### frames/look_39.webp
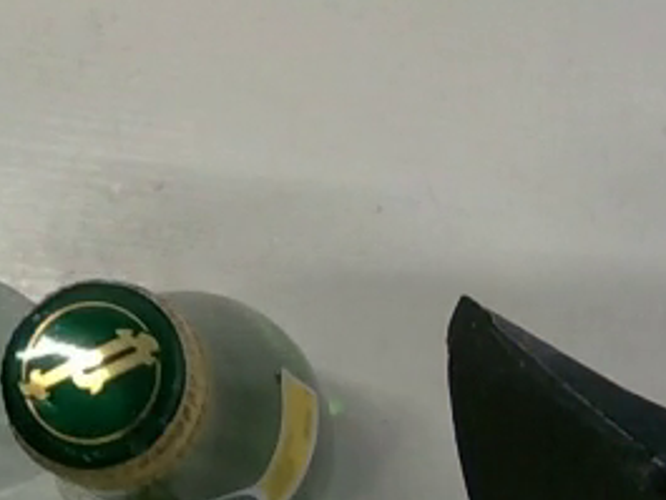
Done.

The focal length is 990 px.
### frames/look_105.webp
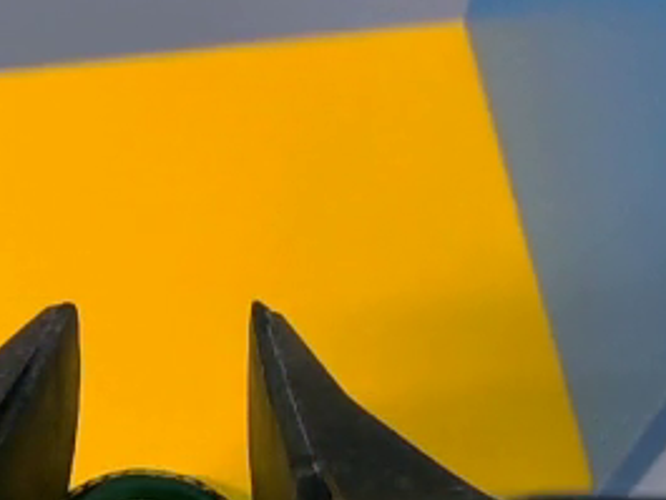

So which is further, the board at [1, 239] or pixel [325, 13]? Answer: pixel [325, 13]
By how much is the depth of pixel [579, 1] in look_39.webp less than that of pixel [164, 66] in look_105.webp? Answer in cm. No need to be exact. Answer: 6
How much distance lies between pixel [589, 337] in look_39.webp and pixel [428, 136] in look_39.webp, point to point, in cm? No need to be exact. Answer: 8
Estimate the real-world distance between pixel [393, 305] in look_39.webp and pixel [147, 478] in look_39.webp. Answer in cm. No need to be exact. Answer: 19
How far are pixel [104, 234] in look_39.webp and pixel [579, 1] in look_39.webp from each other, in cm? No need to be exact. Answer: 18
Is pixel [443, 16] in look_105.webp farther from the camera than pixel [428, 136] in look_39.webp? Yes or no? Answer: yes
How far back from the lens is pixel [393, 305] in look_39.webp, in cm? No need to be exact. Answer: 32
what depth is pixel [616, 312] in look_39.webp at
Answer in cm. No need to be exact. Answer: 32
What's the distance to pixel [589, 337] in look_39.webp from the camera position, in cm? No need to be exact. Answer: 31
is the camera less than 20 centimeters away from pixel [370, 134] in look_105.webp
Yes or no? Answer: no
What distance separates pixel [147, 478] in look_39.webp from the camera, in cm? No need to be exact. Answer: 13
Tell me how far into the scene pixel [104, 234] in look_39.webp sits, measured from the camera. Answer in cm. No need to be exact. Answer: 32
